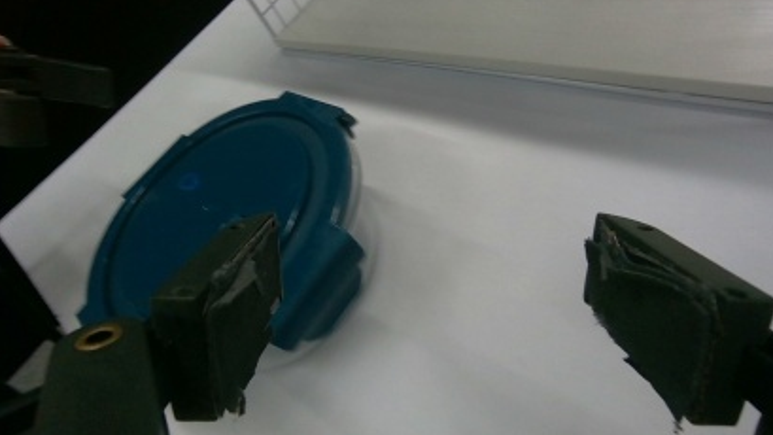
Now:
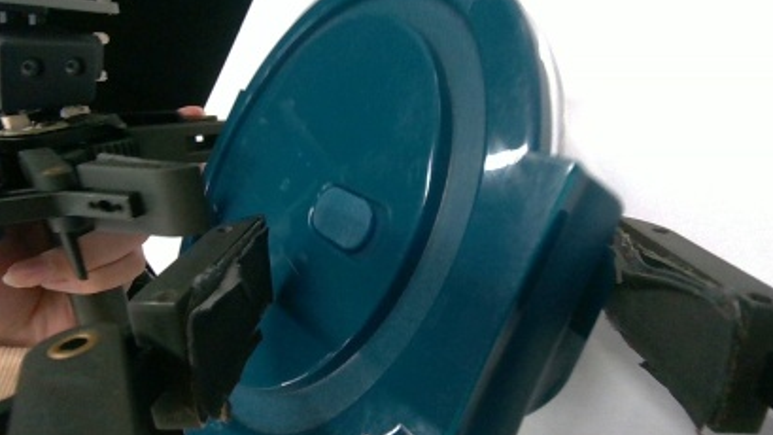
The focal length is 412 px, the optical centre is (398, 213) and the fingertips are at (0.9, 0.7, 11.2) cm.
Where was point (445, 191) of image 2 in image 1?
[298, 232]
